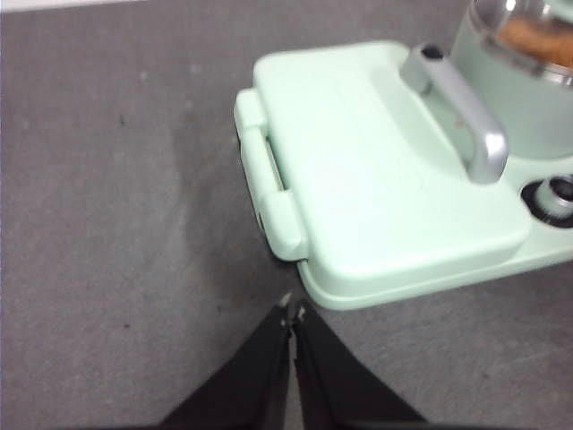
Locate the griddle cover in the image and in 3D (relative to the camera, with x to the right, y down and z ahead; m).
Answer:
(376, 179), at (0.063, -0.027, 0.308)

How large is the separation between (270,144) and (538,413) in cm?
29.3

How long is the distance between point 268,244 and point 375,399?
307 mm

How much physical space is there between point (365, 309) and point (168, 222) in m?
0.197

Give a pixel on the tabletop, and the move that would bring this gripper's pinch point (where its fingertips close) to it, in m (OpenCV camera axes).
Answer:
[115, 269], offset (-0.154, 0.017, 0.230)

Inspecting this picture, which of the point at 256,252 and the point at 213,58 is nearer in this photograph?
the point at 256,252

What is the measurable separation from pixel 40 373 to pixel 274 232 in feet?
0.665

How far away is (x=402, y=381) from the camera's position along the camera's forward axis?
1.017ft

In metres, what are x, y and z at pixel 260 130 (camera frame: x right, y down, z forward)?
(-0.028, -0.075, 0.357)

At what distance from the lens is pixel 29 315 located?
326 mm

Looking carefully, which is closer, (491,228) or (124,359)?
(491,228)

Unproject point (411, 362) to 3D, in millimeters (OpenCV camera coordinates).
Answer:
(92, 115, 319)

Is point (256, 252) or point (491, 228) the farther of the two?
point (256, 252)

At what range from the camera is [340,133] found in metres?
0.336

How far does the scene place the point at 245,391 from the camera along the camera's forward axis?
7.5 centimetres

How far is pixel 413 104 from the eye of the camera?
1.185 feet

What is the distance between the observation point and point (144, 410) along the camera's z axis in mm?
292

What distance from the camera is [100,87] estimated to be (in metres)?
0.491

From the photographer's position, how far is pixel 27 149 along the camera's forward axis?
428 millimetres
